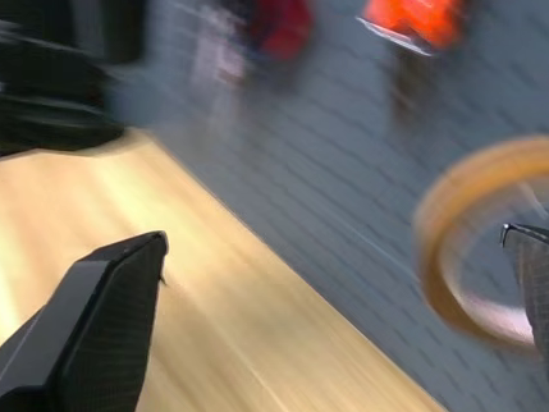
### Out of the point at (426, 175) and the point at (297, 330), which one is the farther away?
the point at (297, 330)

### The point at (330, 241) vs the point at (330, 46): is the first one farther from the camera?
yes

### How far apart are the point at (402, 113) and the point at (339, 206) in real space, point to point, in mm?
about 104 millimetres

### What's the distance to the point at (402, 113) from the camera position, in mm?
about 310 millimetres

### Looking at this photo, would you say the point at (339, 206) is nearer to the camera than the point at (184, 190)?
yes

